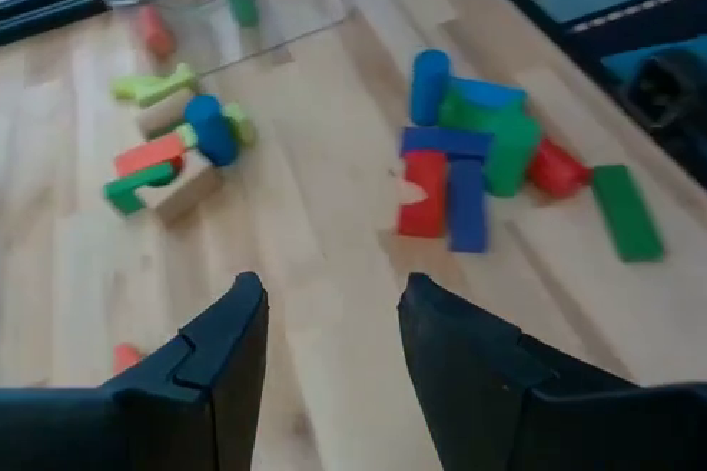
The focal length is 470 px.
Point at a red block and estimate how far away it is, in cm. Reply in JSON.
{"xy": [422, 222], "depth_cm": 33.2}
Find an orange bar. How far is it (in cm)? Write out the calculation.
Pixel: (159, 151)
Endpoints: (116, 169), (182, 142)
Span in pixels = √((182 − 116)² + (169 − 142)²) = 71 px
Physical span ≈ 6.2 cm
Depth = focal length × physical span / span in pixels = 470 × 6.2 / 71 = 41.0 cm
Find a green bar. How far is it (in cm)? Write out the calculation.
Pixel: (630, 222)
Endpoints: (605, 166), (646, 261)
Span in pixels = √((646 − 605)² + (261 − 166)²) = 103 px
Physical span ≈ 7.4 cm
Depth = focal length × physical span / span in pixels = 470 × 7.4 / 103 = 33.8 cm
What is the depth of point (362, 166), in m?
0.395
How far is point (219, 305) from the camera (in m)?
0.086
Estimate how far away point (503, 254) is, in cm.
33.2
